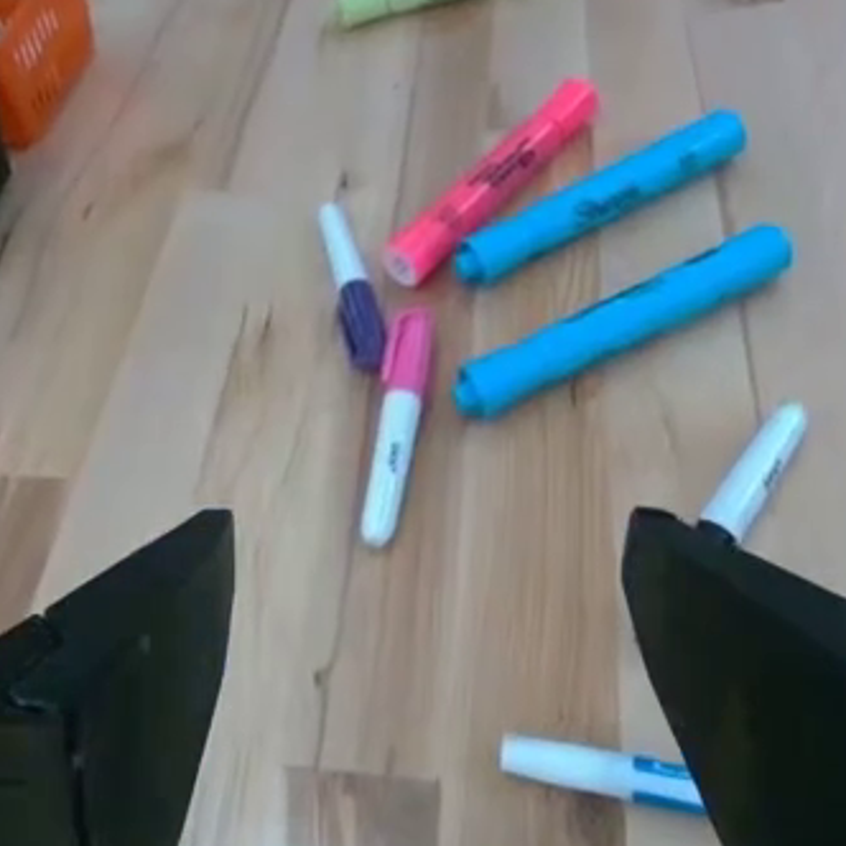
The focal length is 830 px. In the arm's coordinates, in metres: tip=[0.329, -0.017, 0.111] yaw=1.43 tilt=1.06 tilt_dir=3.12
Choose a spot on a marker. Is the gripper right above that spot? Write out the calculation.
Marker: at (702, 146)
Going straight down, the gripper lands at: (511, 797)
Error right in the image ≈ 0.097 m
Error up in the image ≈ 0.212 m
Image right, in the arm's axes = (cos(yaw), sin(yaw)) = (cos(1.43), sin(1.43)) = (0.140, 0.990)
Image up, in the arm's axes = (-sin(yaw), cos(yaw)) = (-0.990, 0.140)
Move = error right × image right + error up × image up = 0.097 × (0.140, 0.990) + 0.212 × (-0.990, 0.140) = (-0.196, 0.126) m
Target = tip + move = (0.329, -0.017) + (-0.196, 0.126) = (0.133, 0.109) m
Length of the move = √((-0.196)² + 0.126²) = 0.233 m
Lined up (within 0.02 m)? 0.233 ≥ 0.02, so no
